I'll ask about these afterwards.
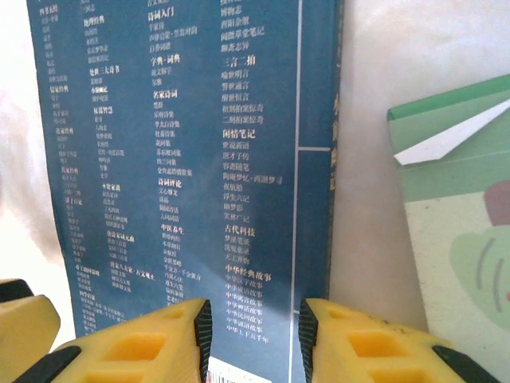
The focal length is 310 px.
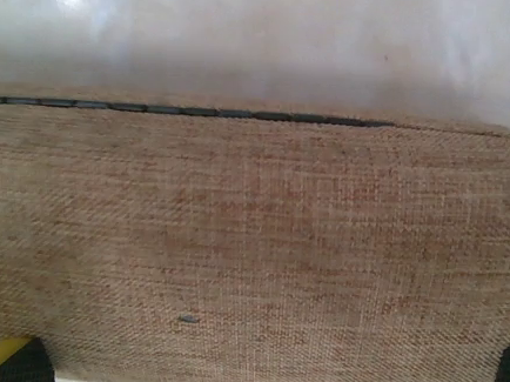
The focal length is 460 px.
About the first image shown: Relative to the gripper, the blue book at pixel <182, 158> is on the left.
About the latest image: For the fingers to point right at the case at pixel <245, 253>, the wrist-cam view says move up.
